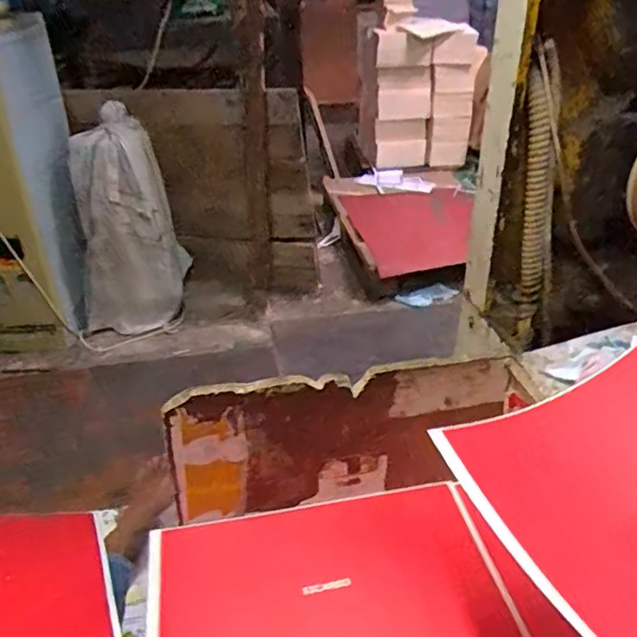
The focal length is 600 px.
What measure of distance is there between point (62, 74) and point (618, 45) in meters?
1.222

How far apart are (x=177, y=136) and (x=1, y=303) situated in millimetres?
664

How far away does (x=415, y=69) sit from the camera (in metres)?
2.361

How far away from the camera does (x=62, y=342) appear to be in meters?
1.715

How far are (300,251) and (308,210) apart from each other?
13.4 cm

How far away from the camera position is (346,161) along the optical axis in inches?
105.07

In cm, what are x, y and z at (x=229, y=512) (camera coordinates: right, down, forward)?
(-13.5, 29.3, 90.9)

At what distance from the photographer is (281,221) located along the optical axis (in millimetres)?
1887

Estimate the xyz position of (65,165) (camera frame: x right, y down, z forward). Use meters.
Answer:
(-0.668, -0.403, 1.584)

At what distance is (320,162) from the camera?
270.1 centimetres

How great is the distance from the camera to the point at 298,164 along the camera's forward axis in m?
1.830

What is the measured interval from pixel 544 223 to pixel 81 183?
118.2 centimetres

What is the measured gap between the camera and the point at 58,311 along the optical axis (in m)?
1.691

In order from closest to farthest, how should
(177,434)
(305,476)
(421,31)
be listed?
(177,434), (305,476), (421,31)

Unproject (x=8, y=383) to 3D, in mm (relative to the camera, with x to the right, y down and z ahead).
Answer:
(-847, 178, 1641)

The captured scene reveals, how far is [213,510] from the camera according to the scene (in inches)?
35.48

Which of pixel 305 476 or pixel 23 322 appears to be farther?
pixel 23 322

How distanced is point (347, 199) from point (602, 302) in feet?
5.184

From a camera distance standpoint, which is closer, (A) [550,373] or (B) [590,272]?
(A) [550,373]

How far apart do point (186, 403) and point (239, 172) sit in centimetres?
114.3

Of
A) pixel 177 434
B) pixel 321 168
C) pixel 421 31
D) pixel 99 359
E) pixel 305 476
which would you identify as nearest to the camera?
pixel 177 434

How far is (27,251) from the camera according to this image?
163.0 cm

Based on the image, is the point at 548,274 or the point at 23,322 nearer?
the point at 548,274
